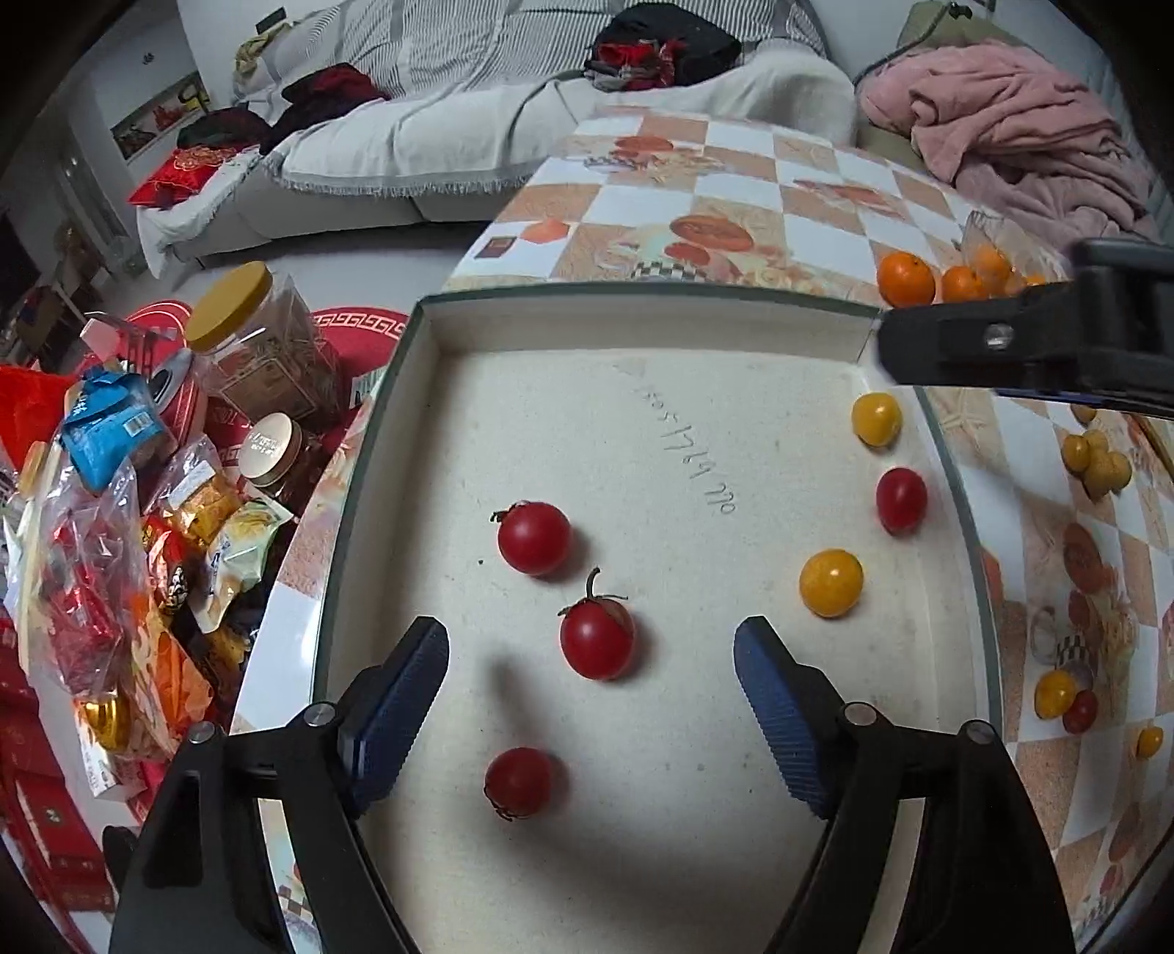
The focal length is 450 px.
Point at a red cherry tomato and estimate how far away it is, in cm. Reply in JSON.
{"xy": [536, 531], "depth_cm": 13.4}
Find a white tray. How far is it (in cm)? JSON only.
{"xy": [674, 839], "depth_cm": 10.8}
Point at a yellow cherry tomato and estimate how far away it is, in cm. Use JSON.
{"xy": [833, 574], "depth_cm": 12.5}
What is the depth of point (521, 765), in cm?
10.8
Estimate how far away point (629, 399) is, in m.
0.18
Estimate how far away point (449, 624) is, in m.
0.14
